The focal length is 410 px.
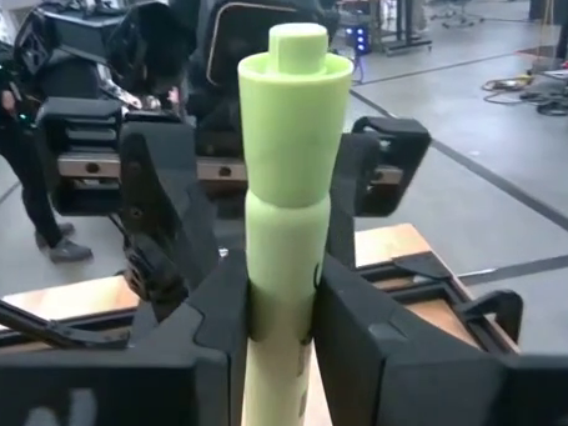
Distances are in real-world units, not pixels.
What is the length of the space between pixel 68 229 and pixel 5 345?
2361mm

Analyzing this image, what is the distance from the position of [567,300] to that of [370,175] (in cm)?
185.9

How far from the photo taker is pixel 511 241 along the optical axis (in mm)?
2060

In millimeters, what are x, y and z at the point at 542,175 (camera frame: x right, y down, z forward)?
(1547, -228, 2589)

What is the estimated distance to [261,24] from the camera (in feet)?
0.560

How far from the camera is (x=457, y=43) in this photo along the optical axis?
17.838ft

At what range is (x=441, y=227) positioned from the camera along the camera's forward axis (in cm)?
224.5

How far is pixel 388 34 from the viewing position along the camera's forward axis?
215.00 inches

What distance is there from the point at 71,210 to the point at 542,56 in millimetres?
4849

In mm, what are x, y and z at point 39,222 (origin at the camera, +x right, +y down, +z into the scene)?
(-1512, 62, 2306)

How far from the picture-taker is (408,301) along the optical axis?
0.570 metres

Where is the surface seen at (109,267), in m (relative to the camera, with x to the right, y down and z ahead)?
(-1.048, 0.329, 2.292)

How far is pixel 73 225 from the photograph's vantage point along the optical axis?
9.064ft

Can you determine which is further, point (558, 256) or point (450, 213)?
point (450, 213)

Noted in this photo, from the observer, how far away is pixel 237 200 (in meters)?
0.203

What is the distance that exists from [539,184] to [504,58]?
3.251 metres

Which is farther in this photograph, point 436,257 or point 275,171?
point 436,257

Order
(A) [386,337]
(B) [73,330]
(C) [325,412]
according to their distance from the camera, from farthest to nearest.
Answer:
(B) [73,330] → (C) [325,412] → (A) [386,337]

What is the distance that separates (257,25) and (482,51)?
575.2 centimetres

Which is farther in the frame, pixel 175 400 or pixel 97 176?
pixel 97 176

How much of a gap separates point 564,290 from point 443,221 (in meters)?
0.670

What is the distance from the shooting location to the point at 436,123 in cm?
362.5

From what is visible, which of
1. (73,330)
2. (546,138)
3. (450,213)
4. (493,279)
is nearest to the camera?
(73,330)
